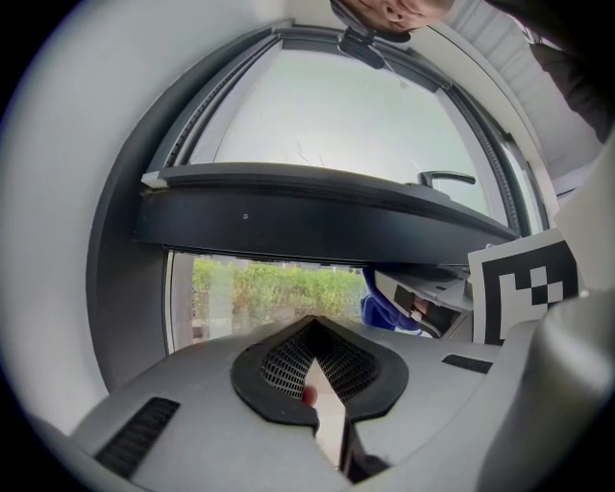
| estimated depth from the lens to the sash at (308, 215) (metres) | 0.141 |
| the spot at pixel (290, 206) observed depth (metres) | 0.140 |
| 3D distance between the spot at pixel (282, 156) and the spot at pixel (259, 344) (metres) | 0.264 |
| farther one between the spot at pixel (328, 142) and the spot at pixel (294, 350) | spot at pixel (328, 142) |
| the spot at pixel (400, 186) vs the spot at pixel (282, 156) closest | spot at pixel (400, 186) |
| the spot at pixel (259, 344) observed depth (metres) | 0.063 |
